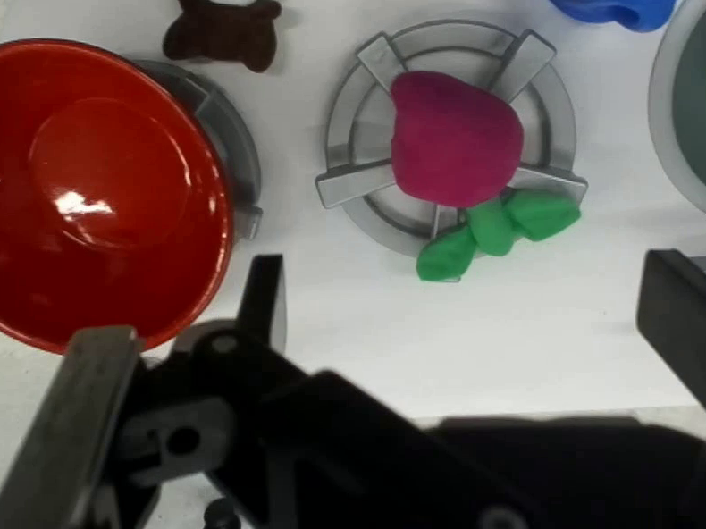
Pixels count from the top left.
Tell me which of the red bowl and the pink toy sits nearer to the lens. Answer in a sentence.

Of the red bowl and the pink toy, the one in front from the camera's view is the pink toy.

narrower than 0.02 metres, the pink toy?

no

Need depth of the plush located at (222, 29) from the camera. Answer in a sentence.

The estimated depth of the plush located at (222, 29) from the camera is 0.342 metres.

